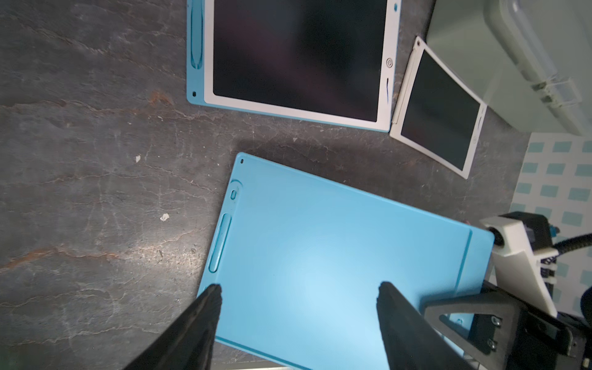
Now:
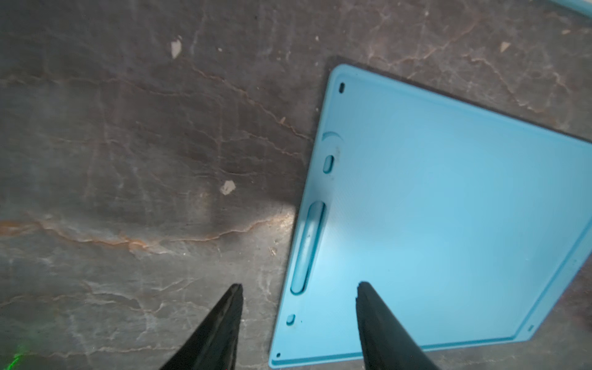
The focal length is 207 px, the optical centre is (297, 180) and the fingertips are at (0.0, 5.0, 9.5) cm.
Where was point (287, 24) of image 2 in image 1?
[189, 143]
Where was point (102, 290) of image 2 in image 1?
[87, 287]
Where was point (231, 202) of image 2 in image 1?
[167, 225]
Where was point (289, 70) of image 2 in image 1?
[192, 160]
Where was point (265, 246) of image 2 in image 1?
[188, 247]
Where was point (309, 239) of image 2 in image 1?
[221, 236]
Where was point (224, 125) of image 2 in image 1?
[161, 187]
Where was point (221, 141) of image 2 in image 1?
[160, 195]
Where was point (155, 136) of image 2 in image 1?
[126, 196]
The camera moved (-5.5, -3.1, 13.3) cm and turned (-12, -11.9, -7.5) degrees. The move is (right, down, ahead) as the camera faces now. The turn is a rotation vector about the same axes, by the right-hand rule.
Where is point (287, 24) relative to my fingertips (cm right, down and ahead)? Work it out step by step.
Match in image 1: (189, 143)
Lens distortion: small, but non-square pixels can throw off triangulation
Depth ≈ 9.0 cm
Right of the camera ≈ -0.5 cm
Down from the camera ≈ -6.3 cm
From the fingertips = (right, down, depth) − fingertips = (-0.5, -6.3, 9.0) − (0.0, 5.0, 9.5) = (-0.5, -11.3, -0.5) cm
Between the fingers? no
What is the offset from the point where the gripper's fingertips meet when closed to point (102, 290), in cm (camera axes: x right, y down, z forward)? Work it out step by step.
Match in image 1: (87, 287)
Lens distortion: small
With the camera's turn undone = (87, 287) rotated by (12, 11.9, 7.5) degrees = (162, 206)
Shift in y = 206 − 290 = -84 px
Pixels from centre = 206 − 180 = 26 px
Depth = (focal length × move down − pixels from centre × move ahead) ÷ shift = (207 × (-3.1) − 26 × 13.3) ÷ (-84) = (-641.7 − 345.8) ÷ (-84) = -987.5 ÷ (-84) = 11.8 cm
Right of the camera ≈ -11.1 cm
Down from the camera ≈ 5.9 cm
From the fingertips = (right, down, depth) − fingertips = (-11.1, 5.9, 11.8) − (0.0, 5.0, 9.5) = (-11.1, 0.9, 2.3) cm
Between the fingers? no
